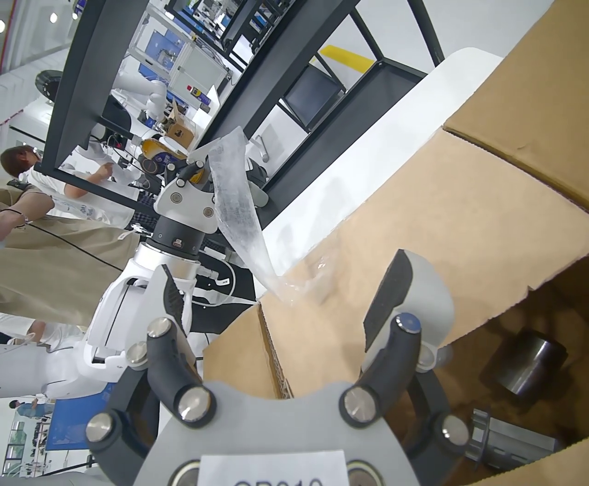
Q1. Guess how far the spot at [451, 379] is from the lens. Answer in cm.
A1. 21.8

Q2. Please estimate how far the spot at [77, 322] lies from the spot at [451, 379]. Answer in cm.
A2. 75.8

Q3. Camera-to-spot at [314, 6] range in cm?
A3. 53.0

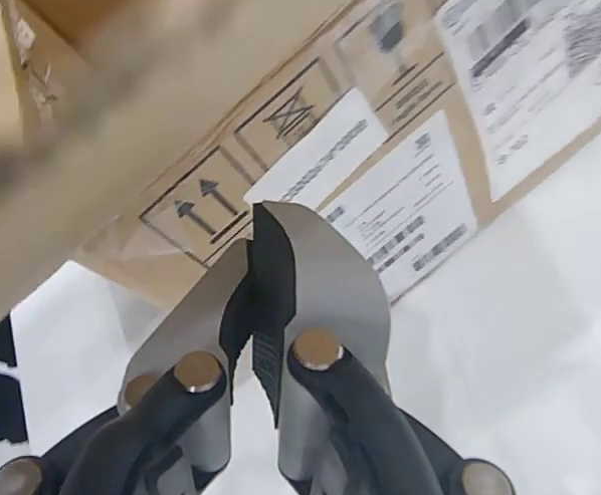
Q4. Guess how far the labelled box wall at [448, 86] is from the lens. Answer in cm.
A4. 16.7

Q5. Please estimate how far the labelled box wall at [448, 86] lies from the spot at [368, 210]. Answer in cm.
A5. 5.5

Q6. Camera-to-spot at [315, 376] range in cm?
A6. 8.1

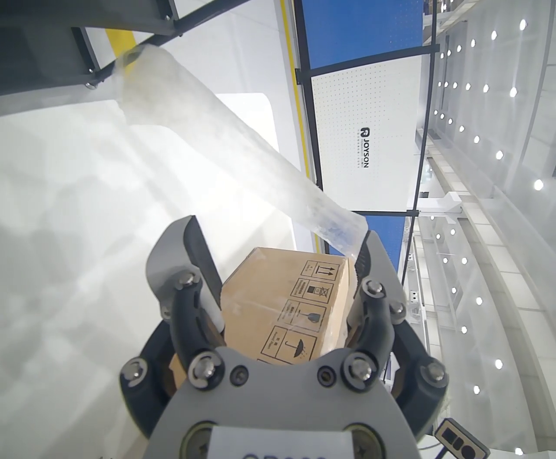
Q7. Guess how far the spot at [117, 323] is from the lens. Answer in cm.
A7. 17.6

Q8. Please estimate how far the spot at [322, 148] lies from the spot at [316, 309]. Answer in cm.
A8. 229.4

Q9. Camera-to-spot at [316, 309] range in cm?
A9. 23.4

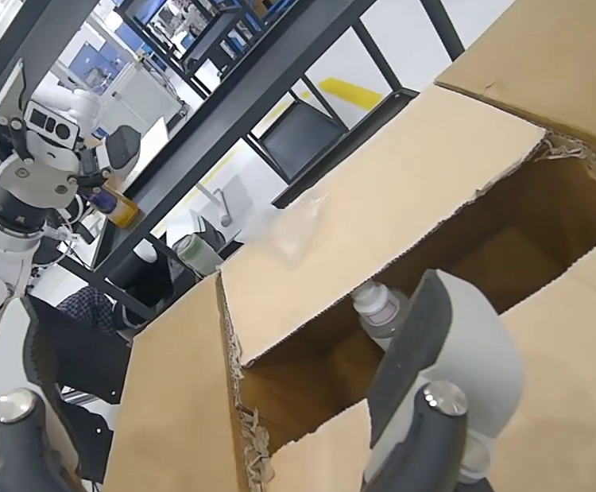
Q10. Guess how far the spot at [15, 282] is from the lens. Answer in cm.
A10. 38.9

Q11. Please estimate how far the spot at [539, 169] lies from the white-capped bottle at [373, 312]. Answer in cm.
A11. 13.2

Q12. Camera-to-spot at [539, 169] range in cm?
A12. 24.6

